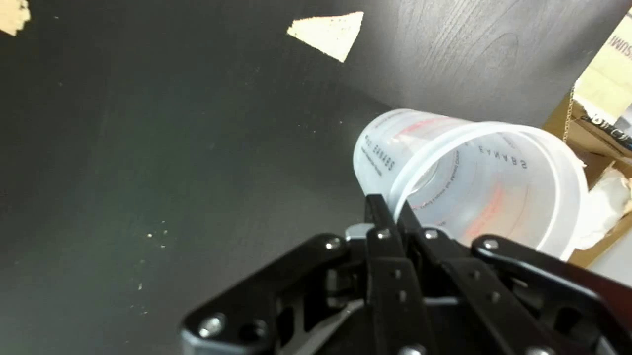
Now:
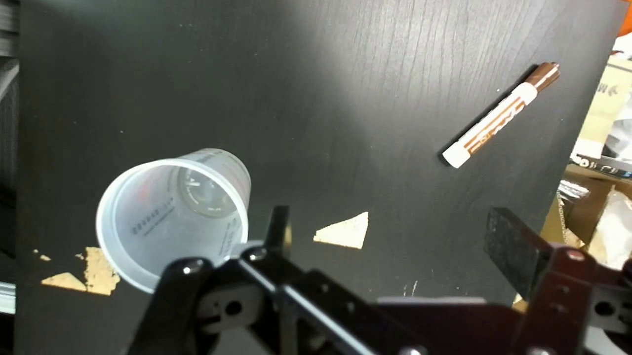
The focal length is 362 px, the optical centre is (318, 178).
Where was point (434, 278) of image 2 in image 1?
hidden
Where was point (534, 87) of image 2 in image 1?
out of view
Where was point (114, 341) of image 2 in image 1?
[14, 104]
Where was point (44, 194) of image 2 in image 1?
out of view
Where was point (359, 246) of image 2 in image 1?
[341, 59]
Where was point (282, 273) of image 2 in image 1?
on the gripper
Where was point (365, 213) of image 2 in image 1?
[360, 13]
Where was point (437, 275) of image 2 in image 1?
hidden
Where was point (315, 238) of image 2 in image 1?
[289, 31]
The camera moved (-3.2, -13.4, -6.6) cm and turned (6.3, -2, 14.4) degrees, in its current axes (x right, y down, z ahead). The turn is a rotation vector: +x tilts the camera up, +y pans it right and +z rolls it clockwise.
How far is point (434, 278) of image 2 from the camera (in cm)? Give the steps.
Match in image 1: hidden, so can't triangulate
Depth by eye ≈ 37.8 cm
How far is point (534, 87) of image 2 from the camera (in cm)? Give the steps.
Match in image 1: out of view, so can't triangulate
Depth by eye ≈ 31.3 cm
